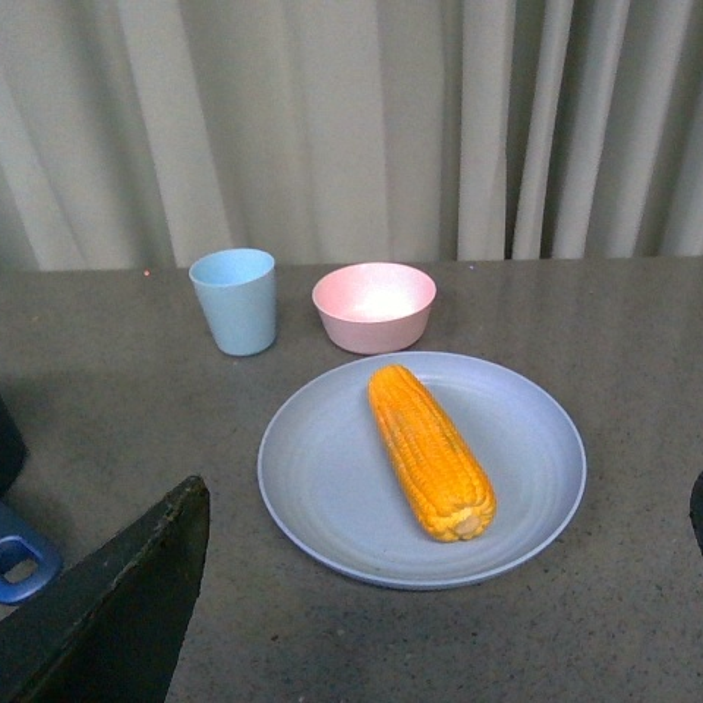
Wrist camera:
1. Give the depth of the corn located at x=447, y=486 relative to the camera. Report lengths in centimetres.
It's 34.8 centimetres away.
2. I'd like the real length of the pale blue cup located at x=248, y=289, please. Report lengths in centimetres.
It's about 10.2 centimetres long.
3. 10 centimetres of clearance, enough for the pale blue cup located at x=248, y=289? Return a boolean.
true
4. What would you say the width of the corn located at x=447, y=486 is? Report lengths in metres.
0.049 metres or so.
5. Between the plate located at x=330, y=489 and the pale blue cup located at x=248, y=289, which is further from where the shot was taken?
the pale blue cup
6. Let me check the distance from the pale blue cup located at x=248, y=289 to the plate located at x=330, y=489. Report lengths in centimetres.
It's about 20.2 centimetres.
